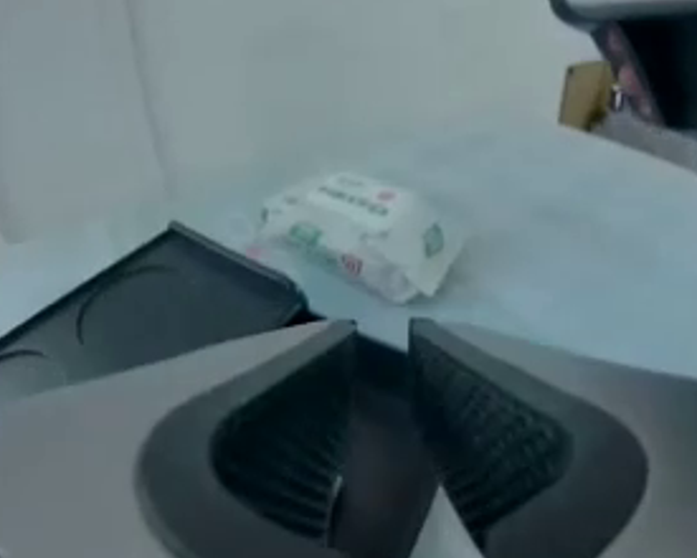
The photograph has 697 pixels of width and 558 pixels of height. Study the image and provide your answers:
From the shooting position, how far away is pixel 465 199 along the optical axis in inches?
18.39

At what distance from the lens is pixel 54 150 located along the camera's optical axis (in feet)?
1.62

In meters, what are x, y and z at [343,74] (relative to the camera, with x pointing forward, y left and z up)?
(0.662, 0.014, 0.388)

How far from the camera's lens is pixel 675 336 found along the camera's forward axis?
289 millimetres

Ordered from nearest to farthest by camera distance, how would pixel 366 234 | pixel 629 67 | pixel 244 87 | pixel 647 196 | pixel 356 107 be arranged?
1. pixel 629 67
2. pixel 366 234
3. pixel 647 196
4. pixel 244 87
5. pixel 356 107

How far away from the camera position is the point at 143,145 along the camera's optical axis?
22.13 inches

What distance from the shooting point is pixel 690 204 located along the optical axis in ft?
1.40

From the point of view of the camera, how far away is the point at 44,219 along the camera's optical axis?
0.55 metres

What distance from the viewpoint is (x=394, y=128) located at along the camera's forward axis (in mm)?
804

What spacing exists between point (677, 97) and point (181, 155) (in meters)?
0.66

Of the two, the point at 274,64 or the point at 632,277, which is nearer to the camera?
the point at 632,277

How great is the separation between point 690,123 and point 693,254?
0.978 ft

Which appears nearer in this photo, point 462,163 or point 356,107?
point 462,163

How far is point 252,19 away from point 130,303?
0.51 meters

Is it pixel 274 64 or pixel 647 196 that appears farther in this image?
pixel 274 64

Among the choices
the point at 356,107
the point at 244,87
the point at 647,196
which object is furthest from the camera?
the point at 356,107

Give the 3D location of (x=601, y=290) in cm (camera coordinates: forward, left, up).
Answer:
(34.0, -24.2, -2.5)

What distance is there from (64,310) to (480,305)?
0.32m

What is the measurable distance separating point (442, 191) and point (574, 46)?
106.7 centimetres

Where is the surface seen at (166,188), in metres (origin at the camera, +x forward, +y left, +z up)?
(0.626, 0.319, 0.140)

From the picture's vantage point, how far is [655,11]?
104 mm

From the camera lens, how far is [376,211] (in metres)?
0.35

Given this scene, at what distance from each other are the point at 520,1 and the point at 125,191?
41.57 inches
